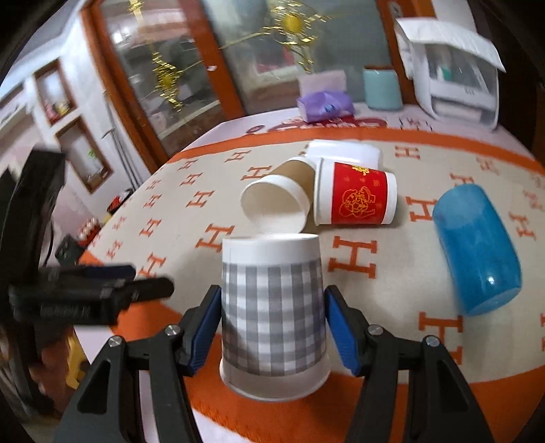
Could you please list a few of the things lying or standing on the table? Several cups, a purple item and a clear-fronted white container
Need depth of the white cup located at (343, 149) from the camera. 9 in
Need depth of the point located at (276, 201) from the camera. 8 in
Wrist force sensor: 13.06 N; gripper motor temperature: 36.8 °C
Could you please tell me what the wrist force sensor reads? The wrist force sensor reads 13.06 N.
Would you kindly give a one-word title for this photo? Tabletop
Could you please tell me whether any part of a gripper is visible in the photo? Yes, black gripper fingers are visible at the bottom of the photo.
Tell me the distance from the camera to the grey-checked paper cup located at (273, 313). 3 in
